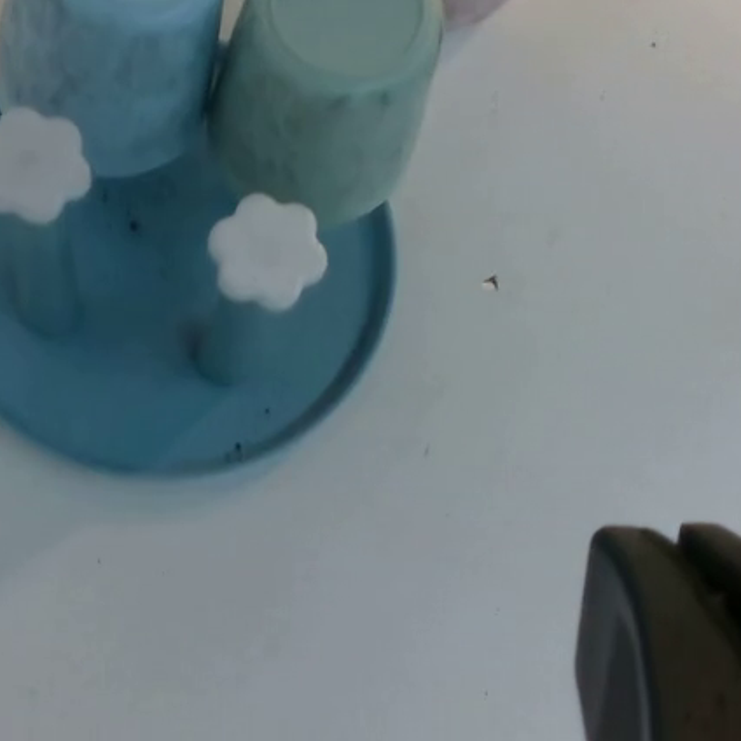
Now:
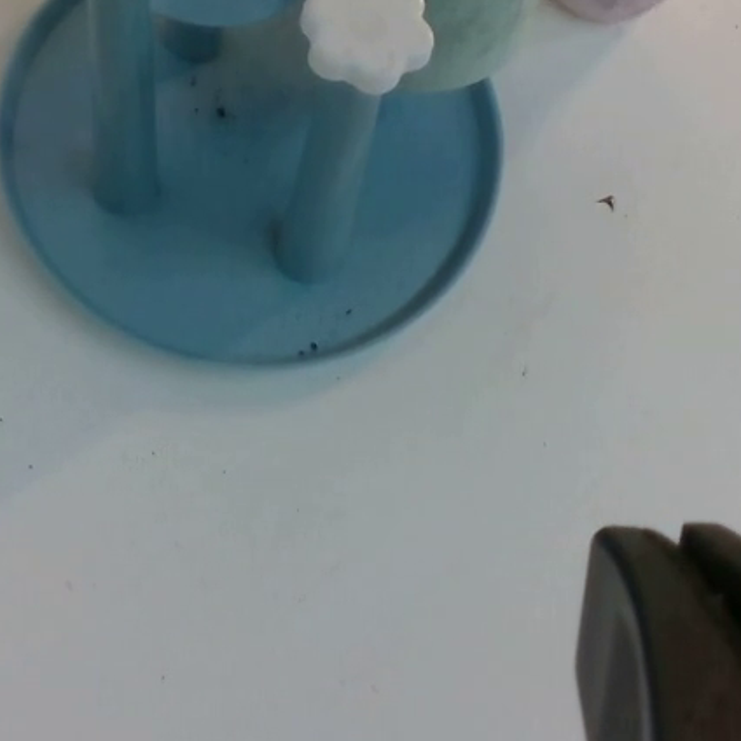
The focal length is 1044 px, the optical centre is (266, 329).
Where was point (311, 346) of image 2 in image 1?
[236, 447]
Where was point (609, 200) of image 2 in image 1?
[493, 279]
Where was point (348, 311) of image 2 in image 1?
[266, 410]
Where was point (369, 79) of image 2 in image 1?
[273, 300]
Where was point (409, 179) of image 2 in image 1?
hidden
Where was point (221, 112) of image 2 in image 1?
[133, 226]
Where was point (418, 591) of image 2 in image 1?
[346, 660]
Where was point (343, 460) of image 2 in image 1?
[272, 549]
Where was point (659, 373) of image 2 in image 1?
[542, 438]
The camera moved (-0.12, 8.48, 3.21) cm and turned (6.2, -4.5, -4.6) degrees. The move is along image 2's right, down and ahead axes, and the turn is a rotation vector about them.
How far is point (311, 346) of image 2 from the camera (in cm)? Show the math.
Match in image 1: (236, 447)
Lens distortion: small
With the camera's turn undone = (236, 447) rotated by (-6.2, 4.5, 4.6) degrees = (304, 564)
Parallax in y = 564 - 346 = 218 px
Pixels from centre = 564 - 329 = 235 px
Depth = (focal length × move down - pixels from centre × move ahead) / parallax = (1044 × 8.48 - 235 × 3.21) / 218 = (8853.12 - 754.35) / 218 = 8098.77 / 218 = 37.2 cm
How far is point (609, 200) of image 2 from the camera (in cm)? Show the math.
Match in image 1: (493, 279)
Lens distortion: small
With the camera's turn undone = (493, 279) rotated by (-6.2, 4.5, 4.6) degrees = (580, 414)
Parallax in y = 414 - 200 = 214 px
Pixels from centre = 414 - 329 = 85 px
Depth = (focal length × move down - pixels from centre × move ahead) / parallax = (1044 × 8.48 - 85 × 3.21) / 214 = (8853.12 - 272.85) / 214 = 8580.27 / 214 = 40.1 cm
